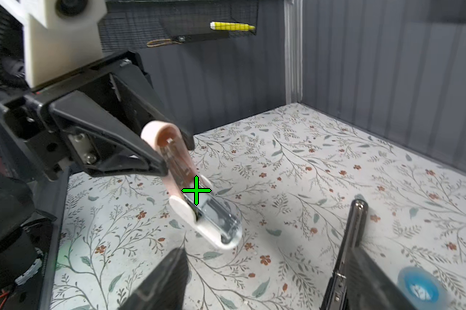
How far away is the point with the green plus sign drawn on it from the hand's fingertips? 115 mm
